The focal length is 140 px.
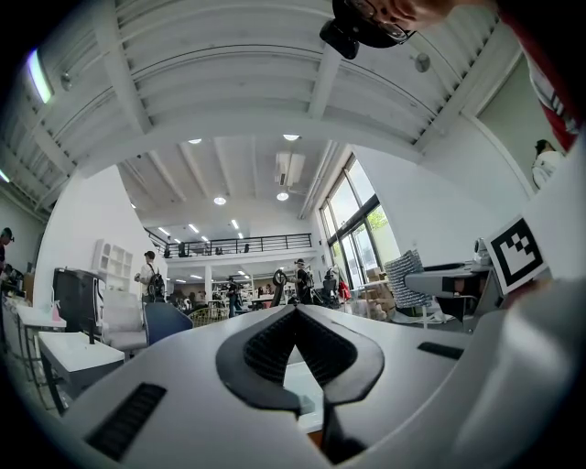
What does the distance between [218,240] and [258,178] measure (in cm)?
360.4

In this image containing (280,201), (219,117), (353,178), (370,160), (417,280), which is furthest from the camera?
(280,201)

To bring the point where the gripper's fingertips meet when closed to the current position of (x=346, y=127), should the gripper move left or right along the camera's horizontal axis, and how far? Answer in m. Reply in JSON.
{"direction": "right", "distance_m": 0.591}

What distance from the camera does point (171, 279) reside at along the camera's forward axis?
21.058 feet

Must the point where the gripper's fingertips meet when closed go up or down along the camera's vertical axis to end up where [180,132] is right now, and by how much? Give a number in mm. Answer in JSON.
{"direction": "up", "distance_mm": 1124}

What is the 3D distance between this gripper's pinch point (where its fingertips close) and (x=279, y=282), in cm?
136.0

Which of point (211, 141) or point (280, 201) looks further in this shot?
point (280, 201)

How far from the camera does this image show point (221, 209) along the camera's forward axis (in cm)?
669.6

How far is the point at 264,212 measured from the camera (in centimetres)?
712.0

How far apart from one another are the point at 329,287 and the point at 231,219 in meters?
5.550

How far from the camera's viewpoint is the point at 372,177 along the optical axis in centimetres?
296.4

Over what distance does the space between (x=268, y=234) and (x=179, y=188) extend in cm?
518.8

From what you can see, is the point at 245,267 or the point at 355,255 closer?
the point at 355,255

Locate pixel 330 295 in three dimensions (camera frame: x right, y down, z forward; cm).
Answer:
(124.8, 196.2, 439.3)

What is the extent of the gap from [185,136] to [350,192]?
14.951ft

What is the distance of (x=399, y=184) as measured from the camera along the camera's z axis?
7.568 feet

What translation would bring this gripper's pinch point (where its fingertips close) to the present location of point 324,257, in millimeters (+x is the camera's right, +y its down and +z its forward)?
(1391, 892, 6097)

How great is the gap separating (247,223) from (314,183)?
380.5cm

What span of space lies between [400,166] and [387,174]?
1.164ft

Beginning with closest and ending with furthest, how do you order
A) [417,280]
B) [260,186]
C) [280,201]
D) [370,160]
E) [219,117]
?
[417,280] < [219,117] < [370,160] < [260,186] < [280,201]

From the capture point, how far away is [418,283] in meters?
0.146

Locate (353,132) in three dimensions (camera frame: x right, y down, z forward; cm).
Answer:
(70.3, -123.0, 132.9)

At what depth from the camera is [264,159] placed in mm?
5129

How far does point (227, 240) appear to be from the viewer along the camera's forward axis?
21.666 feet

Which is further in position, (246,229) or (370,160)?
(246,229)

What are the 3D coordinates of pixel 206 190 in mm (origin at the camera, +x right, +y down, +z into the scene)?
(-4392, -2328, 6144)

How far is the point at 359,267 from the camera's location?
4.203 meters
